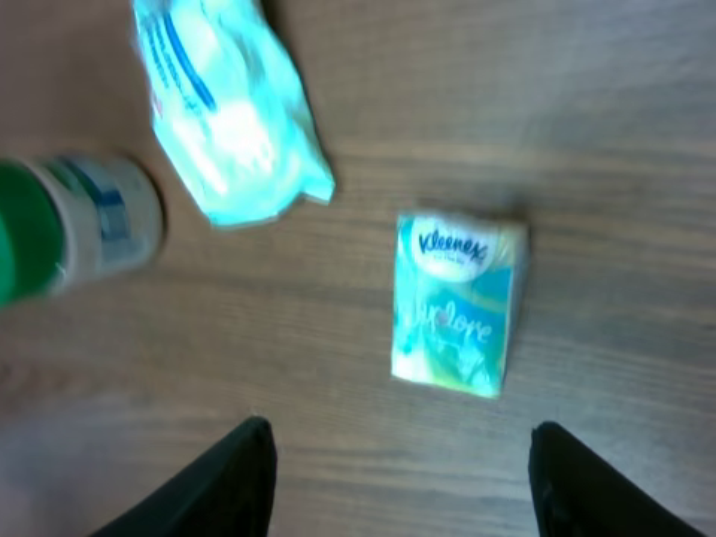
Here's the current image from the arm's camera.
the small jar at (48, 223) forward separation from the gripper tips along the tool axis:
0.127 m
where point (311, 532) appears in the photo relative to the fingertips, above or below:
below
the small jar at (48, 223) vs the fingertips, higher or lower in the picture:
higher
